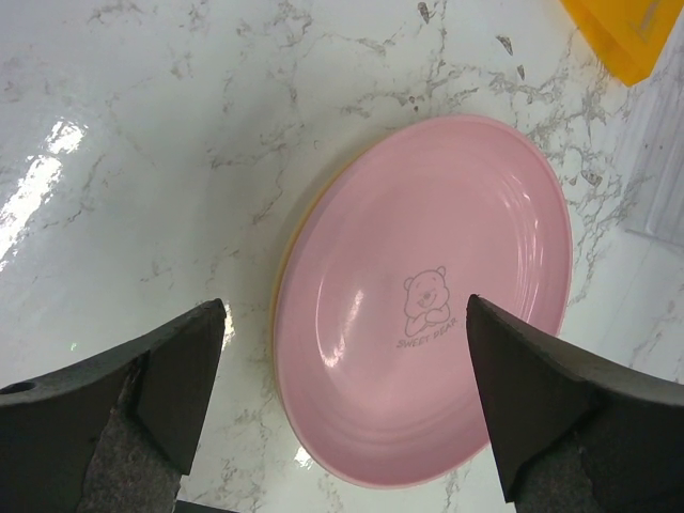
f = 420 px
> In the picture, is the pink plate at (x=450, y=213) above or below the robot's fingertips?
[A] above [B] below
[A]
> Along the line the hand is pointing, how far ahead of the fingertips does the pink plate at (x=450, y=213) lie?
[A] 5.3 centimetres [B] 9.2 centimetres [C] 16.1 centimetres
[B]
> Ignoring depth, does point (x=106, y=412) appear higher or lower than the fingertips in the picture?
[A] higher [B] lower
[B]
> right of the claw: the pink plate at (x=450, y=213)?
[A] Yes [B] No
[A]
